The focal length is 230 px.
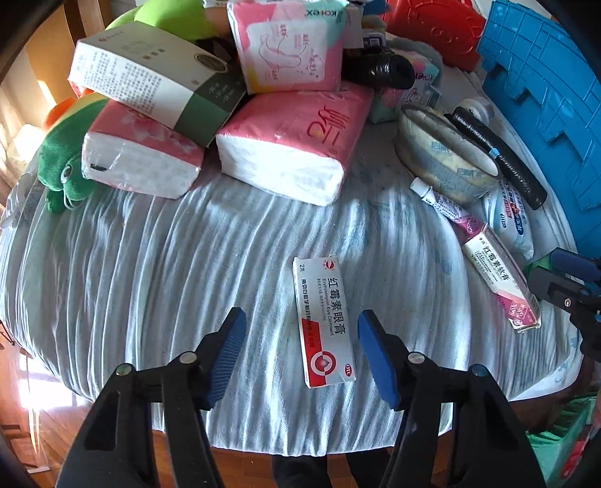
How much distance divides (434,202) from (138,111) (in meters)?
0.230

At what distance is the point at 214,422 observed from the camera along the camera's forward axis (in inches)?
4.46

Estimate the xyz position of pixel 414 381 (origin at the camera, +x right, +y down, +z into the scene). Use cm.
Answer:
(3.9, 4.3, 6.4)

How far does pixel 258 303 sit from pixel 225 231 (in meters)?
0.056

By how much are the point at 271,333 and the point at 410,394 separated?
3.72 inches

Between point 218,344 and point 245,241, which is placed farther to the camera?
point 245,241

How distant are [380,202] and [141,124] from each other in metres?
0.185

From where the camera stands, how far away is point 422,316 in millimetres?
141

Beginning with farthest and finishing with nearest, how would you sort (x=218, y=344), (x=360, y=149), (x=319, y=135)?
(x=360, y=149) > (x=319, y=135) > (x=218, y=344)

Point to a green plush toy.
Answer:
(63,165)

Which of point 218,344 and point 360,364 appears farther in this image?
point 360,364

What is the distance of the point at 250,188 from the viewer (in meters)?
0.172

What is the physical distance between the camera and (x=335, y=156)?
0.118m

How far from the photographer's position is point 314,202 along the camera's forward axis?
0.521 feet

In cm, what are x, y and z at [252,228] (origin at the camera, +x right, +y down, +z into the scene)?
(-3.3, -1.8, 16.0)

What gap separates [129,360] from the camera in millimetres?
119

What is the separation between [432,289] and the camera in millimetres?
147

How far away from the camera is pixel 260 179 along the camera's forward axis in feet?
0.509
